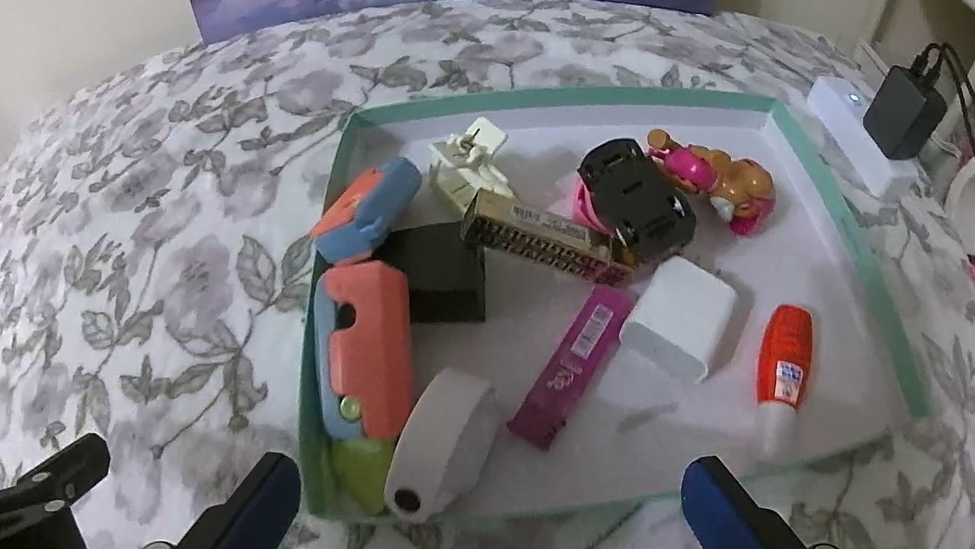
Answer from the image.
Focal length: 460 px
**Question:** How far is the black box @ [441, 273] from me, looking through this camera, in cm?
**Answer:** 19.7 cm

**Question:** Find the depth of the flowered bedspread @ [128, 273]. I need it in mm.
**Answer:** 257 mm

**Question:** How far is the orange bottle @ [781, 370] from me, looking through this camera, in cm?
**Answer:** 17.5 cm

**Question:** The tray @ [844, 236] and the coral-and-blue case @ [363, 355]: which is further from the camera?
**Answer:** the tray

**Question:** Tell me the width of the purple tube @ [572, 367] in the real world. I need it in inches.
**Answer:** 0.8 in

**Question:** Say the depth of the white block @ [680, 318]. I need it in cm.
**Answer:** 18.1 cm

